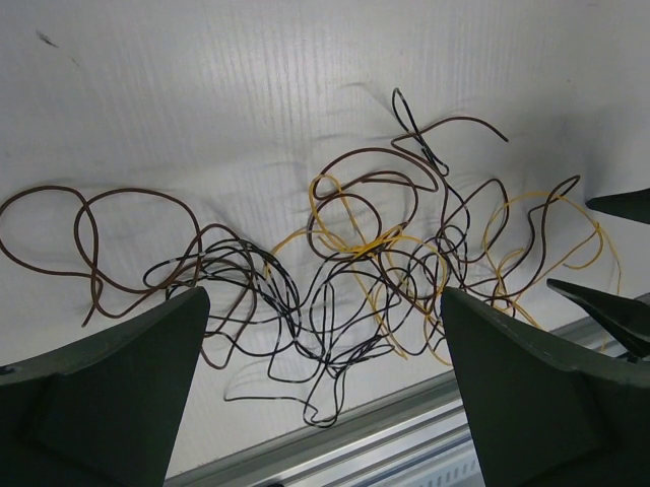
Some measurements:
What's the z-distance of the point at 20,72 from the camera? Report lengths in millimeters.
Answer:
158
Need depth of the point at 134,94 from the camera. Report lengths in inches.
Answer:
6.9
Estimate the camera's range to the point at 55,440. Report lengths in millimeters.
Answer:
67
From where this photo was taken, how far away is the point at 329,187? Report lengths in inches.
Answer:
9.0
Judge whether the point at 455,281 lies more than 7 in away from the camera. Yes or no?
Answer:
Yes.
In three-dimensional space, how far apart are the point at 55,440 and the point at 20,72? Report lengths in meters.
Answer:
0.158
